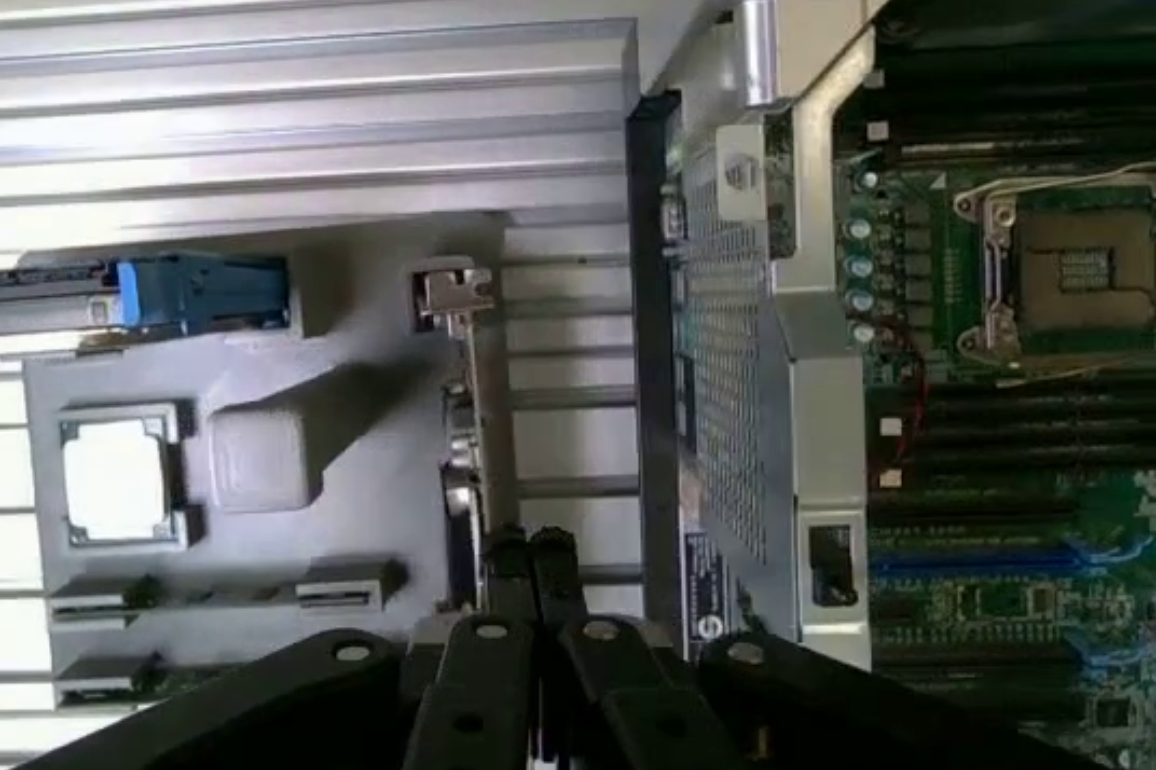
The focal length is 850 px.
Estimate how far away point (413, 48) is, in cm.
37.0
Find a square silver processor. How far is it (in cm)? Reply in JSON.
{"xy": [117, 486], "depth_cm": 36.2}
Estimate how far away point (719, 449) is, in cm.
27.7
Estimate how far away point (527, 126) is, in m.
0.37
